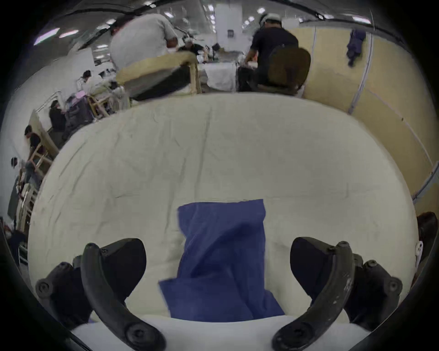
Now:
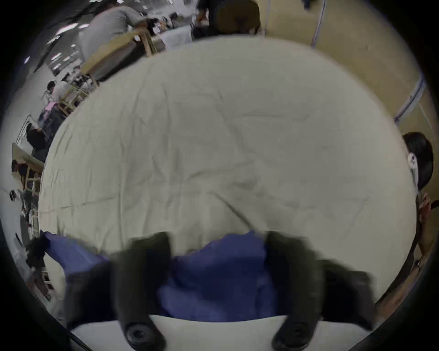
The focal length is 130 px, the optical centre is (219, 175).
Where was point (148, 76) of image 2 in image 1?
[217, 170]
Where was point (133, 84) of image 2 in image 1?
[188, 171]
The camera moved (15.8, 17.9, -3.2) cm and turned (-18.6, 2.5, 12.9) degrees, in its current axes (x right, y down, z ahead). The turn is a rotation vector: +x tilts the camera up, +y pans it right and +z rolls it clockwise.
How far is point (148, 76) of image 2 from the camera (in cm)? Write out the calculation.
Match in image 1: (217, 170)
Lens distortion: too large to triangulate
Depth by eye ~ 23.4 cm
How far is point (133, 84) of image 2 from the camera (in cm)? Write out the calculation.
Match in image 1: (188, 171)
Lens distortion: too large to triangulate
Depth by eye ~ 23.5 cm
